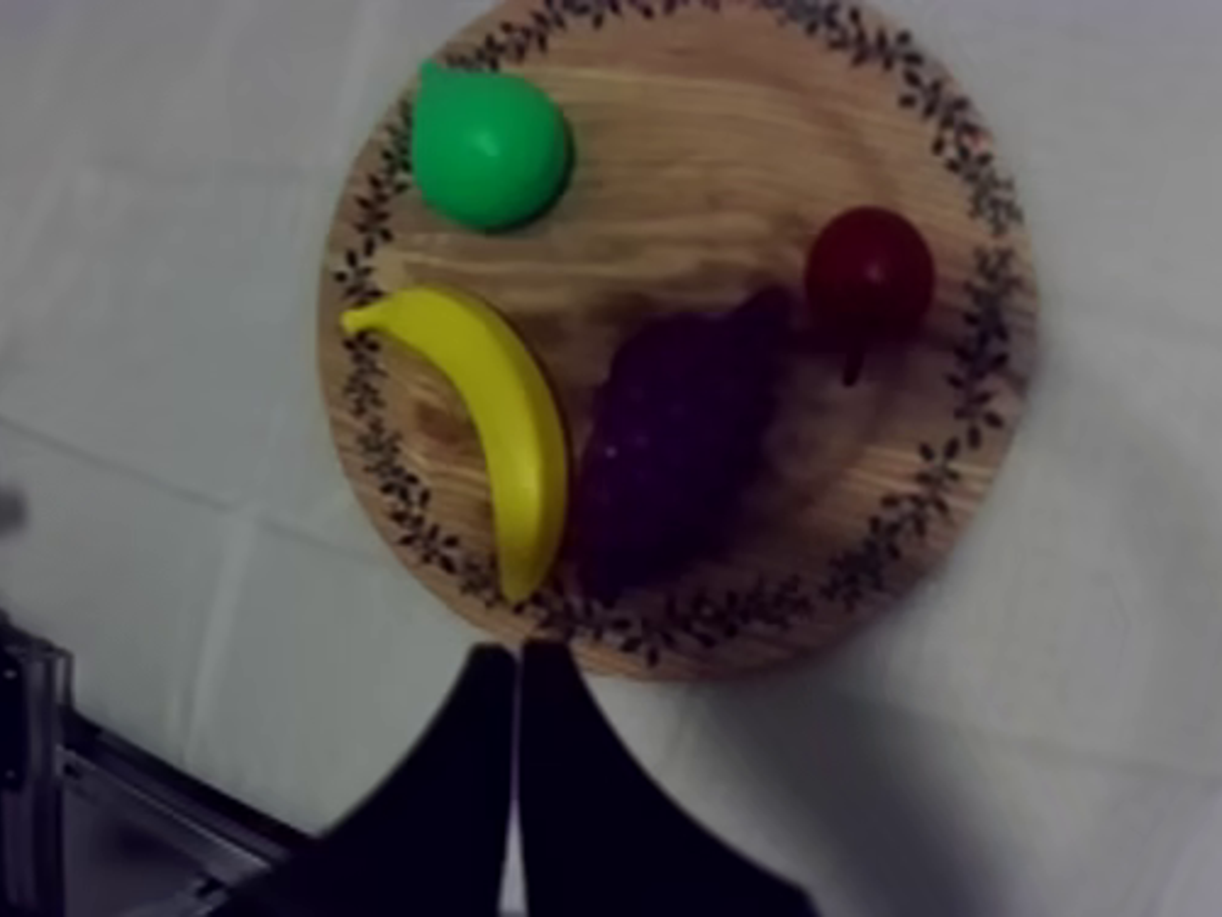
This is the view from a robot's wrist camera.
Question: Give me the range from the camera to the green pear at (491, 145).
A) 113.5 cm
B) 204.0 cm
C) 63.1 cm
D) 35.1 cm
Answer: D) 35.1 cm

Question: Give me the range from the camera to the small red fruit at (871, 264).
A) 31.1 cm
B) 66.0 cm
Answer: A) 31.1 cm

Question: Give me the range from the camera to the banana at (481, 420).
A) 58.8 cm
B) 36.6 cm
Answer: B) 36.6 cm

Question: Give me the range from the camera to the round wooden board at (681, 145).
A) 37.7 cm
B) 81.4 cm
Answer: A) 37.7 cm

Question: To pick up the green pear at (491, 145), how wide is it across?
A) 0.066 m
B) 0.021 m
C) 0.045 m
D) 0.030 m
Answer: A) 0.066 m

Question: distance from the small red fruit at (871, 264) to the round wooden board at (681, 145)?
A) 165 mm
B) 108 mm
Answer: B) 108 mm

